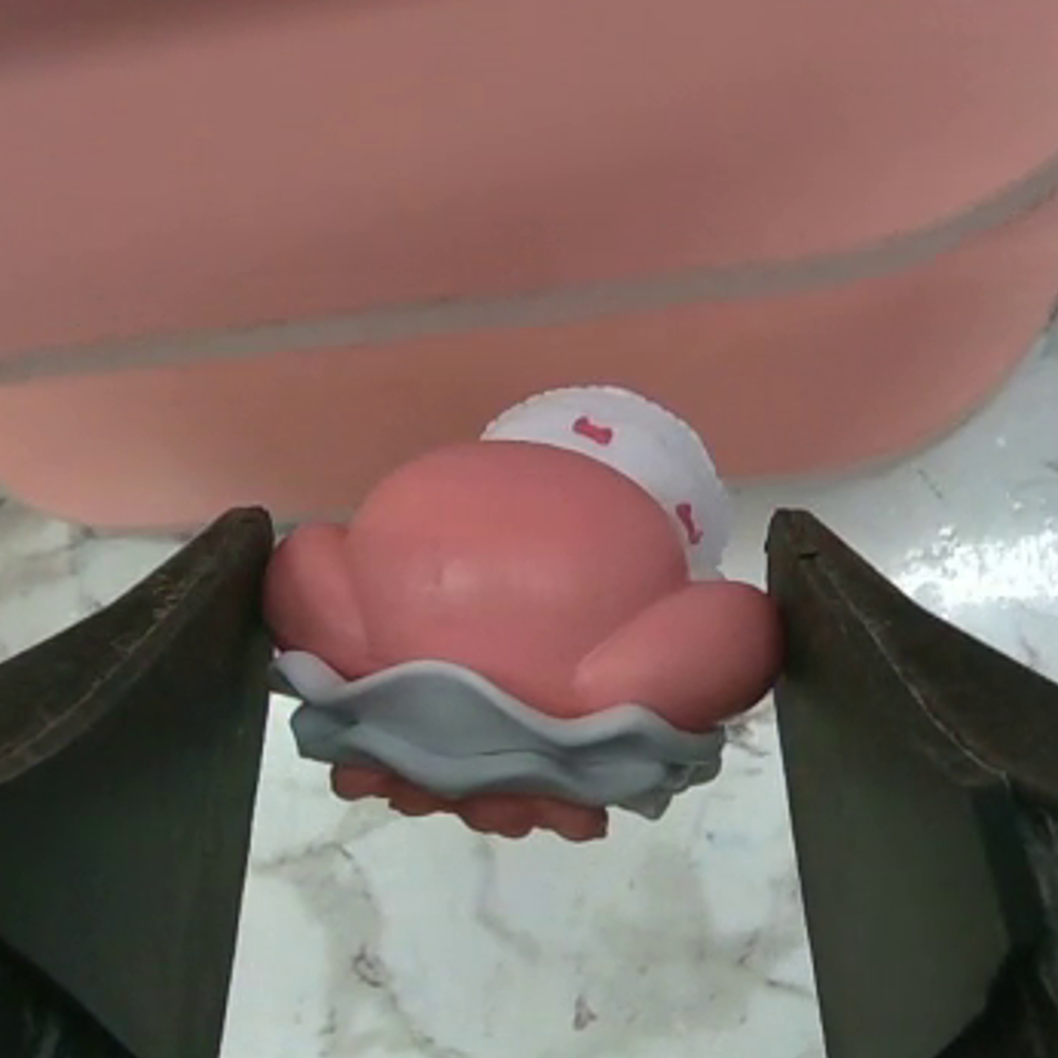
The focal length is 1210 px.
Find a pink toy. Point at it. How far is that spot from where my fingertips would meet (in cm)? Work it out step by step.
Where the fingertips would meet: at (528, 541), depth ≈ 14.9 cm
Pink toy: at (518, 634), depth ≈ 12.0 cm
Forward = object depth − fingertip depth = 12.0 − 14.9 = -2.9 cm
Right of the fingertips ≈ 0.0 cm
Down from the fingertips ≈ 0.6 cm
Distance = √(forward² + right² + down²) = √((-2.9)² + 0.0² + 0.6²) = 3.0 cm
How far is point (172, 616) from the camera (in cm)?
10.7
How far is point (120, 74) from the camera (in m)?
0.241
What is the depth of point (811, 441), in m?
0.361
